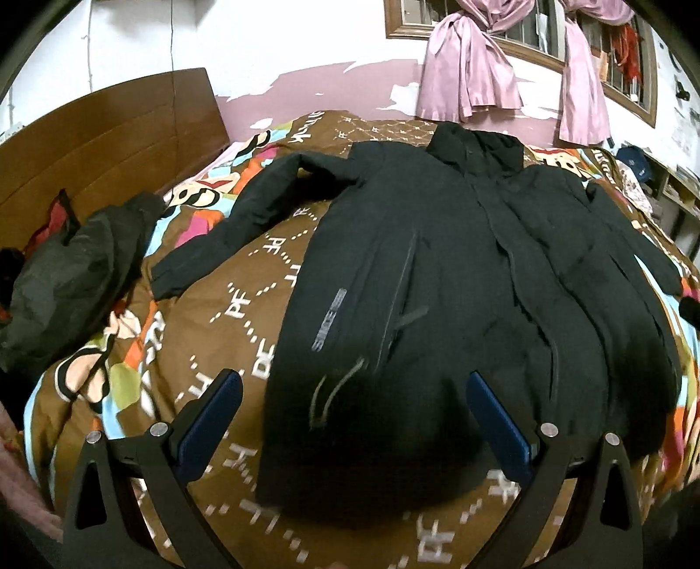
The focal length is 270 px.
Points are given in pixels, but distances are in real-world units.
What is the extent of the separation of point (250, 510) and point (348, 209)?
0.345m

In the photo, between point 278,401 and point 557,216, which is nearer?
point 278,401

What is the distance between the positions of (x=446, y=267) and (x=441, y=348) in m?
0.110

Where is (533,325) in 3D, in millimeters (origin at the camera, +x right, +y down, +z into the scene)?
(162, 26, 200)

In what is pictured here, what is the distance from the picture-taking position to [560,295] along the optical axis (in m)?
0.220

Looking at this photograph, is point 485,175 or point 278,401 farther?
point 485,175

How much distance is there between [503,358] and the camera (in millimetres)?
179

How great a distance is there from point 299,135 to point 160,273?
0.682m

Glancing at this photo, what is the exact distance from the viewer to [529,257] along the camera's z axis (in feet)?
0.904

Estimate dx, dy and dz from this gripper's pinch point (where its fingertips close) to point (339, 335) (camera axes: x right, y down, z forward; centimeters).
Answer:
(-0.9, -0.5, 7.7)

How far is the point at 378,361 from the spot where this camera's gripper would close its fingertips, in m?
0.064

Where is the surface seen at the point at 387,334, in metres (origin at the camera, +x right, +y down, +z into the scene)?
(0.029, 0.030, 0.209)

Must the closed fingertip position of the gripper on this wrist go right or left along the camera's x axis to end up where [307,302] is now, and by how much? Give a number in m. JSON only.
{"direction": "left", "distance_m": 0.039}

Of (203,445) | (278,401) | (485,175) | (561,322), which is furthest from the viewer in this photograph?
(485,175)

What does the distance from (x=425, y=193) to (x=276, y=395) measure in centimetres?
36.0

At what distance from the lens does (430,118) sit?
3.166 feet

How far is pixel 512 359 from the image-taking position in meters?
0.176

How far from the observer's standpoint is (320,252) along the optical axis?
11.30 inches

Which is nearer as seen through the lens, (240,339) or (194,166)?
(240,339)

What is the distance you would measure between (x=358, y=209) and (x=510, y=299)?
0.219 m

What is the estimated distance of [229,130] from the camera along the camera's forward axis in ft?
3.643

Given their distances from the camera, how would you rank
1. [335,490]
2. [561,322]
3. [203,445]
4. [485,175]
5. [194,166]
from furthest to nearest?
[194,166], [485,175], [561,322], [335,490], [203,445]

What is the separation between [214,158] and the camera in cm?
102.0

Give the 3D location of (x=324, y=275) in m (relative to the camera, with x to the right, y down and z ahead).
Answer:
(-0.026, -0.020, 0.262)

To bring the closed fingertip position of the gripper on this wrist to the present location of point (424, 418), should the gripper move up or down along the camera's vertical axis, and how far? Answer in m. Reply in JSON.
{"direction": "down", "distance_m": 0.045}

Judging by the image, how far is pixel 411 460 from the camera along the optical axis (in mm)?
140

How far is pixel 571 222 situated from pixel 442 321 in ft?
1.063
